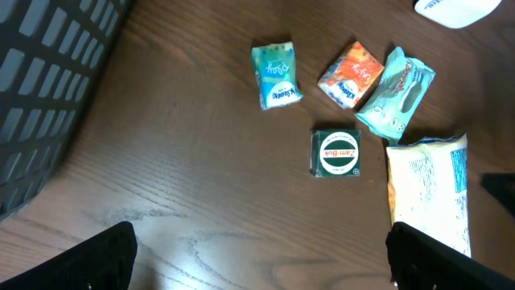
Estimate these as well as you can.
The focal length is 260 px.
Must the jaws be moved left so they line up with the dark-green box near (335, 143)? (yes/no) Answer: No.
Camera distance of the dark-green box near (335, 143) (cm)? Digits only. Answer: 34
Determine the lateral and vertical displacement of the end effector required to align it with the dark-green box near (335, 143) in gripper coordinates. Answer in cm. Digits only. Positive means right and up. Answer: [10, -8]
